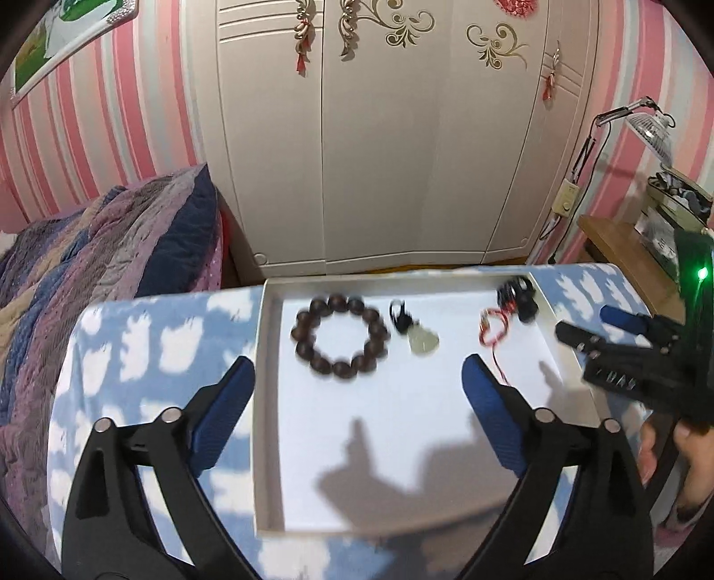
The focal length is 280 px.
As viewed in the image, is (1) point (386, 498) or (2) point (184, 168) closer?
(1) point (386, 498)

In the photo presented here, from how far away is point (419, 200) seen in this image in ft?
3.39

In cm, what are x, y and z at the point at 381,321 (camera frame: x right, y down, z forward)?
(2.4, 3.6, 26.9)

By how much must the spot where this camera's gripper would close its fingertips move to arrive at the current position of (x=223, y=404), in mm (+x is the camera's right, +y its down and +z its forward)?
(-45, 6, -51)

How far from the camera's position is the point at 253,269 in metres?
1.14

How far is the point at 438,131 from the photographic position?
0.83 meters

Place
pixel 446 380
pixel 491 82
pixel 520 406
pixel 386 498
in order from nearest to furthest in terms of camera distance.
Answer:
pixel 520 406 → pixel 386 498 → pixel 446 380 → pixel 491 82

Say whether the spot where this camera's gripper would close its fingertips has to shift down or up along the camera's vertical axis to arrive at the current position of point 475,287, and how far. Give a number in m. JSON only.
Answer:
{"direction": "up", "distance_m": 0.031}

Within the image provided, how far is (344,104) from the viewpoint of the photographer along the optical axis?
0.72 m

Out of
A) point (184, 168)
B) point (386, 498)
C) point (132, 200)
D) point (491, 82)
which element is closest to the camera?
point (386, 498)

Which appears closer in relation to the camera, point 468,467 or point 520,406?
point 520,406

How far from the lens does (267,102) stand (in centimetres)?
66.8

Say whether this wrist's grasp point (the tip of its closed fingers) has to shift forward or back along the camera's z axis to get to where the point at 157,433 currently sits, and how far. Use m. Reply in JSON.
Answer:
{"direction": "back", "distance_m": 0.074}

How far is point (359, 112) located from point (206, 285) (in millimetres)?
693

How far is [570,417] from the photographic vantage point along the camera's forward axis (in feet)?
0.69

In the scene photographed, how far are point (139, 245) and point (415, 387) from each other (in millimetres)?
868

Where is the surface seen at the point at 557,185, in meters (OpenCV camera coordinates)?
(0.988, -0.488, 1.029)

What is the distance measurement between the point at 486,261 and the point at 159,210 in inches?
59.69

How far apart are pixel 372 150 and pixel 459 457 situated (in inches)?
35.32

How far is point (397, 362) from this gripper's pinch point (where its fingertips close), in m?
0.14

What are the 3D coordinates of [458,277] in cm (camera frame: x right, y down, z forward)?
(11.7, -0.9, 30.0)

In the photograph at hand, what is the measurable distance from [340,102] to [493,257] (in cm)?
107.6

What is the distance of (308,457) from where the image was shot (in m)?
0.19

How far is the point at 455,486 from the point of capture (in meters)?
0.18

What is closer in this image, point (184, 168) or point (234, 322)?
point (234, 322)

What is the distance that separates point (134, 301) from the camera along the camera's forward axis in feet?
0.91

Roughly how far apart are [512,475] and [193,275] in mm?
770
